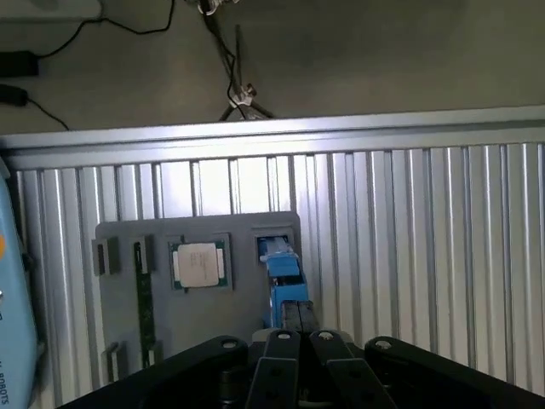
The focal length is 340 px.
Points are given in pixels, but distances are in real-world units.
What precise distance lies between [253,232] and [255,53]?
99.1 cm

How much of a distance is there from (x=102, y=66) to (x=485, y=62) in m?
1.336

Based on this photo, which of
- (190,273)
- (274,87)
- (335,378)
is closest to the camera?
(335,378)

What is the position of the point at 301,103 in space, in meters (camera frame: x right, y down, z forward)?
(0.103, -0.360, 1.150)

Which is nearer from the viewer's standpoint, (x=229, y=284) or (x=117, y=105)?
(x=229, y=284)

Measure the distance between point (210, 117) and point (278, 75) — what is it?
0.902 feet

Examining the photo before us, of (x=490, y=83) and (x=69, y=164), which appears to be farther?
(x=490, y=83)

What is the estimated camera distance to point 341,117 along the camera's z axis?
0.339 m

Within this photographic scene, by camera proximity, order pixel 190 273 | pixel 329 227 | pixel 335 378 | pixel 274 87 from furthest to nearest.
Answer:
pixel 274 87, pixel 329 227, pixel 190 273, pixel 335 378

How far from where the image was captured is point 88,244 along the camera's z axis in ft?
1.118

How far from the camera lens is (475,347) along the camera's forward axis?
0.345 meters

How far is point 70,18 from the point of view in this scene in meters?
1.130

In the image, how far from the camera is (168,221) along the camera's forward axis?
1.102 feet

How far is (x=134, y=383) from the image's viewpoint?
82 millimetres

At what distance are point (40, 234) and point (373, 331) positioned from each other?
0.355 metres

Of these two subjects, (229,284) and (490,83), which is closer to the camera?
(229,284)

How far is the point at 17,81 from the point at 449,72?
59.11 inches

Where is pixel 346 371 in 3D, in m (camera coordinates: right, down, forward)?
(0.019, 0.042, 0.084)

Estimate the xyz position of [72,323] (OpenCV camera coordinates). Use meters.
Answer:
(-0.205, 0.118, 0.341)

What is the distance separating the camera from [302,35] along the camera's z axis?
1.150 metres

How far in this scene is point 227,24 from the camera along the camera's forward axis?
115.0cm

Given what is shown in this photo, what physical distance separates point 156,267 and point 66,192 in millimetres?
121

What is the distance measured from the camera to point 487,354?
34.5 cm
